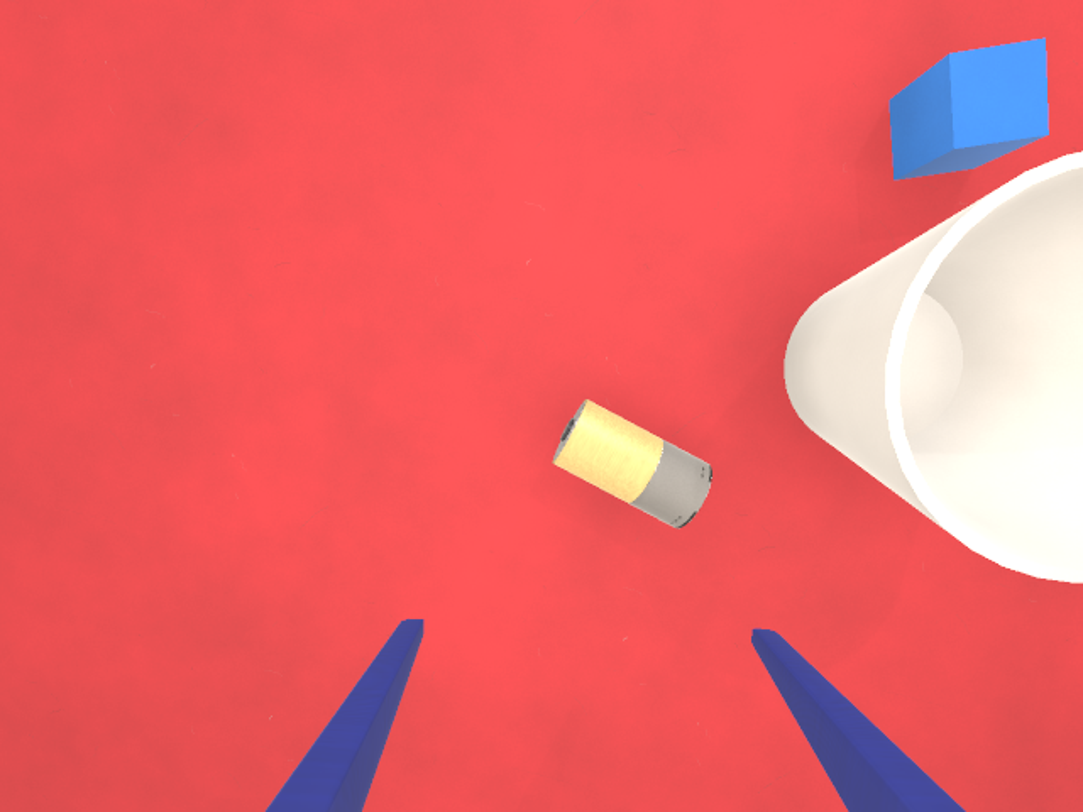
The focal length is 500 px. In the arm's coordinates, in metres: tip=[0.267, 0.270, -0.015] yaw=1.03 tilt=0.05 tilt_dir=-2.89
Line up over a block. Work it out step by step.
Block: at (970, 109)
Spot straight below the gripper: (577, 518)
Offset right in the picture ≈ 0.111 m
Offset up in the picture ≈ 0.140 m
Picture right, in the arm's axes = (cos(yaw), sin(yaw)) = (cos(1.03), sin(1.03)) = (0.515, 0.857)
Picture up, in the arm's axes = (-sin(yaw), cos(yaw)) = (-0.857, 0.515)
Move = offset right × picture right + offset up × picture up = 0.111 × (0.515, 0.857) + 0.140 × (-0.857, 0.515) = (-0.063, 0.167) m
Goal = tip + move = (0.267, 0.270) + (-0.063, 0.167) = (0.204, 0.437) m
Distance to move = √((-0.063)² + 0.167²) = 0.178 m
Lined up already (within 0.02 m)? 0.178 ≥ 0.02, so no
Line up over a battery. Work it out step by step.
Battery: at (633, 464)
Spot straight below the gripper: (577, 518)
Offset right in the picture ≈ 0.016 m
Offset up in the picture ≈ 0.028 m
Picture right, in the arm's axes = (cos(yaw), sin(yaw)) = (cos(1.03), sin(1.03)) = (0.515, 0.857)
Picture up, in the arm's axes = (-sin(yaw), cos(yaw)) = (-0.857, 0.515)
Move = offset right × picture right + offset up × picture up = 0.016 × (0.515, 0.857) + 0.028 × (-0.857, 0.515) = (-0.016, 0.028) m
Goal = tip + move = (0.267, 0.270) + (-0.016, 0.028) = (0.251, 0.298) m
Distance to move = √((-0.016)² + 0.028²) = 0.032 m
Lined up already (within 0.02 m)? 0.032 ≥ 0.02, so no
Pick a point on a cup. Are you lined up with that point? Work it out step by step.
Cup: at (967, 373)
Spot straight below the gripper: (577, 518)
Offset right in the picture ≈ 0.136 m
Offset up in the picture ≈ 0.062 m
Picture right, in the arm's axes = (cos(yaw), sin(yaw)) = (cos(1.03), sin(1.03)) = (0.515, 0.857)
Picture up, in the arm's axes = (-sin(yaw), cos(yaw)) = (-0.857, 0.515)
Move = offset right × picture right + offset up × picture up = 0.136 × (0.515, 0.857) + 0.062 × (-0.857, 0.515) = (0.017, 0.148) m
Goal = tip + move = (0.267, 0.270) + (0.017, 0.148) = (0.284, 0.418) m
Distance to move = √(0.017² + 0.148²) = 0.149 m
Lined up (within 0.02 m)? 0.149 ≥ 0.02, so no
